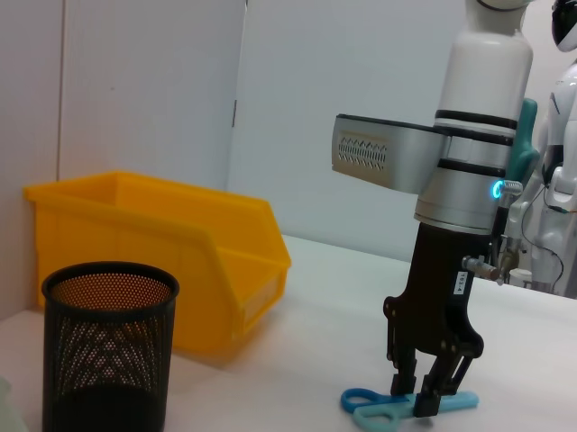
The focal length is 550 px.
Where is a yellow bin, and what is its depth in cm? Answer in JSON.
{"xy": [239, 256], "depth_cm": 57.7}
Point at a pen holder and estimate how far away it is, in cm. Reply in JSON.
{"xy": [109, 319], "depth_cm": 31.6}
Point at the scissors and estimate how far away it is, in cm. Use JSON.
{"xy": [381, 405], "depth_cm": 43.3}
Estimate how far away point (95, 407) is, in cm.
33.2
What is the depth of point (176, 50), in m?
0.687
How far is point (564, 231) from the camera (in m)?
1.717
